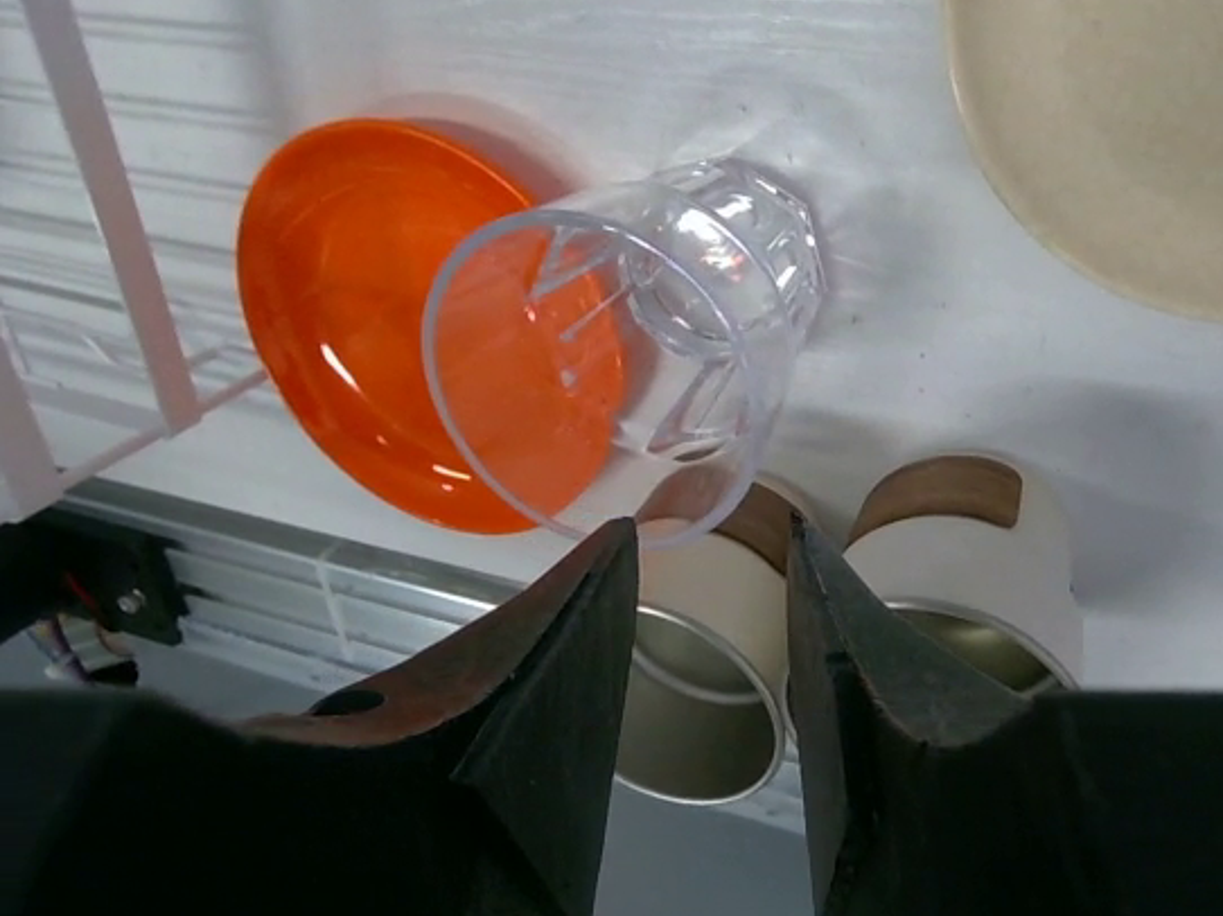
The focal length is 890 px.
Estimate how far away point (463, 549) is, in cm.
37.4
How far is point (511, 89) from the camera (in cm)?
26.6
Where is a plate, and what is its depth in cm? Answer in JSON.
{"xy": [364, 201], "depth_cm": 29.2}
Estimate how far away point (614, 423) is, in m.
0.282
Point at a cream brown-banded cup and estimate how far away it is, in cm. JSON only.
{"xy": [960, 538], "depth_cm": 22.8}
